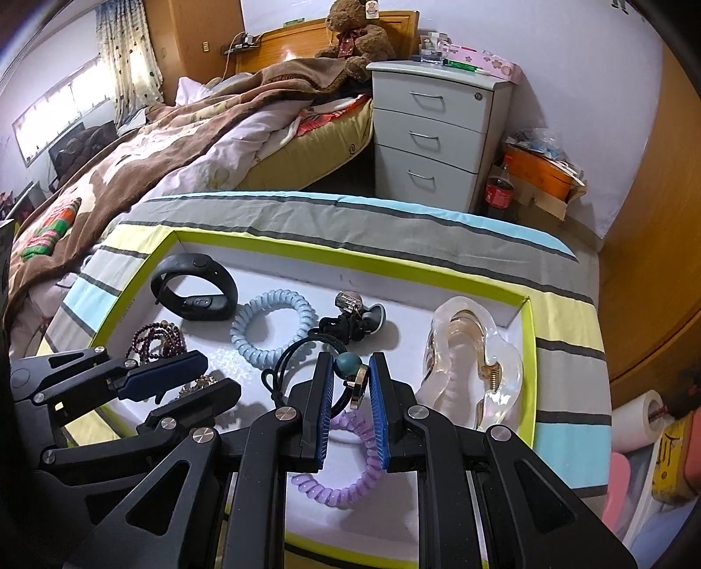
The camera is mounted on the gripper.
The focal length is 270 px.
The camera is separated from the brown blanket located at (153, 145) by 713 millimetres.
The depth at the teal bead located at (348, 364) is 115 millimetres.
The lime-green tray located at (350, 258) has a depth from the camera of 164 millimetres.
The depth at the surface at (216, 359) is 157 millimetres.
The range from the camera to the surface at (440, 333) is 124 millimetres.
From where the picture was taken, the surface at (177, 407) is about 93 millimetres away.
The surface at (396, 196) sits 980 millimetres from the camera.
Along the optical axis, the surface at (476, 186) is offset behind the surface at (535, 241) by 550 millimetres.
